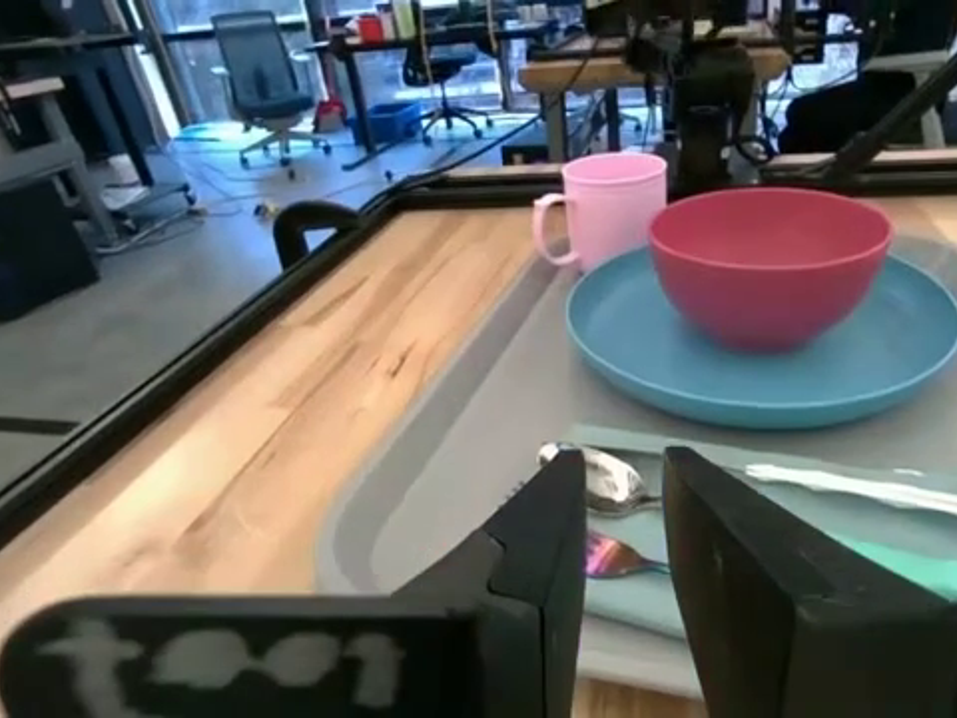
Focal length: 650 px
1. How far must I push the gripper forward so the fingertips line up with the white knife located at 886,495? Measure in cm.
Around 16.9 centimeters forward.
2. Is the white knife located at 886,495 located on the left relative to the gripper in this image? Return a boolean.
false
